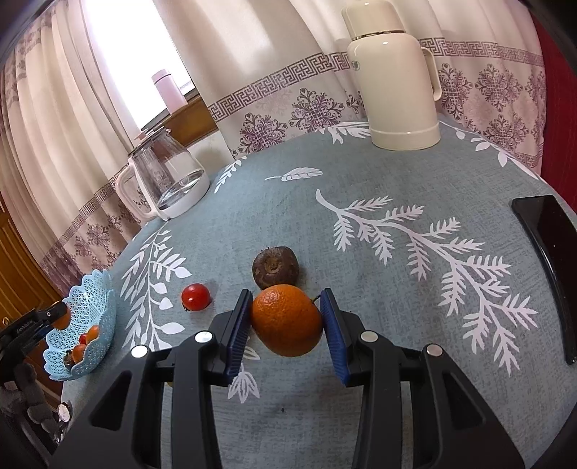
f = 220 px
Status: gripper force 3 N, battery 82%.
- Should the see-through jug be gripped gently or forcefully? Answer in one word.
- Gently
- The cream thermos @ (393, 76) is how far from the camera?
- Roughly 217 mm
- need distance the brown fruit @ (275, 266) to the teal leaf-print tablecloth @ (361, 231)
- Roughly 85 mm
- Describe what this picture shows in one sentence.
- A dark gripper holds a round orange item above a leaf-patterned tablecloth, with a bowl, a jug, a flask and other small items around it.
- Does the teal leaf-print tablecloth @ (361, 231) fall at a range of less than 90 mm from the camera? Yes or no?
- No
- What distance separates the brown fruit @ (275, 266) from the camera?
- Roughly 184 mm
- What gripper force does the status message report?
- 3 N
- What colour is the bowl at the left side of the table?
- Light blue
